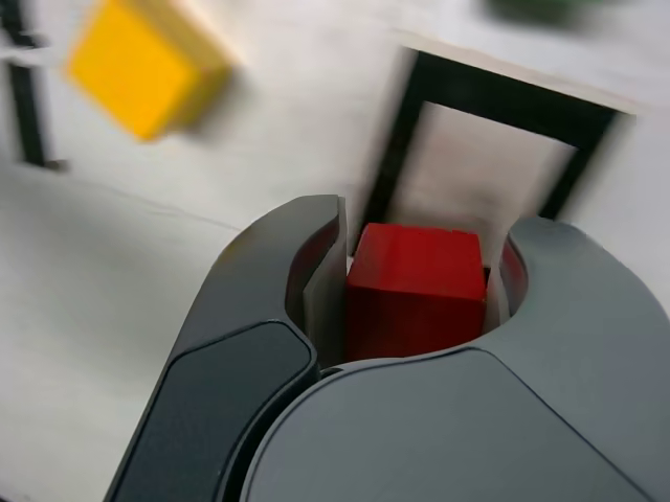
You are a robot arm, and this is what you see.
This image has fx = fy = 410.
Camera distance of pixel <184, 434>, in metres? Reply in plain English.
Depth: 0.06 meters.

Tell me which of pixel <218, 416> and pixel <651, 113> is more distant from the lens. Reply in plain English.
Pixel <651, 113> lies farther out.

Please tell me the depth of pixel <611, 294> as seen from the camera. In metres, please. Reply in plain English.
Around 0.07 meters.

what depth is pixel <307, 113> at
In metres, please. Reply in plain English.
Around 0.19 meters.

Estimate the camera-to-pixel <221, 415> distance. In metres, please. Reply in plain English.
Somewhere near 0.06 meters.

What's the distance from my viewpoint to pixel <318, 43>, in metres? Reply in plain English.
0.17 meters from the camera.

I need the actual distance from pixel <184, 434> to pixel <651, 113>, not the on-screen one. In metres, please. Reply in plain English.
Close to 0.20 meters.

